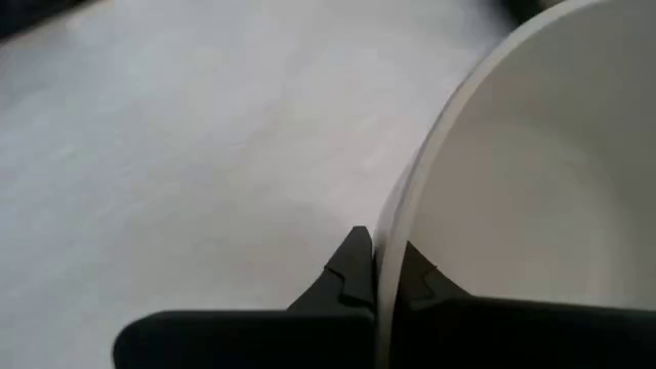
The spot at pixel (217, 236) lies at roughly 26 centimetres from the camera.
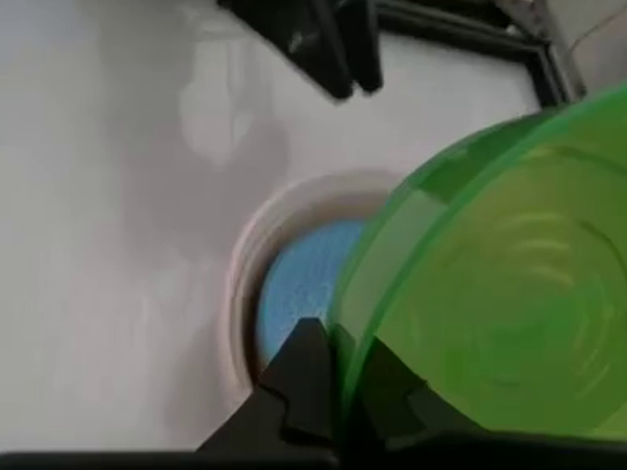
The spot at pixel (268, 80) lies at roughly 46 centimetres from the camera.
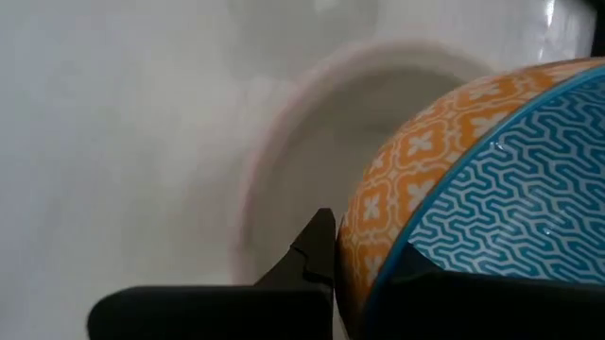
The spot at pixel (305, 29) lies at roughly 26 centimetres from the camera.
